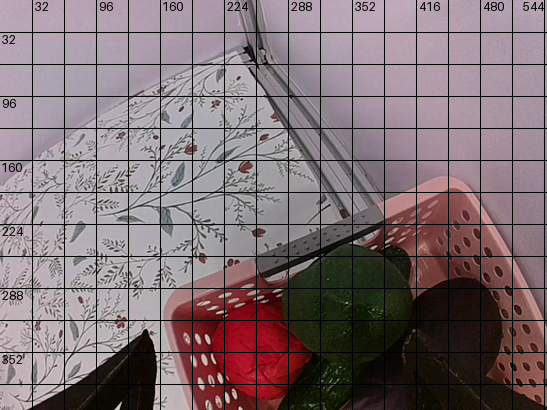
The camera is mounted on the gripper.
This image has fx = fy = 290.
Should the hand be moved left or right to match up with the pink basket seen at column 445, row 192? Right
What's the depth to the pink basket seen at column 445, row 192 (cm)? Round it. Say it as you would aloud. Seventeen centimetres
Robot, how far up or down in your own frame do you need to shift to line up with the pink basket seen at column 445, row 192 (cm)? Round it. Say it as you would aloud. Up two centimetres
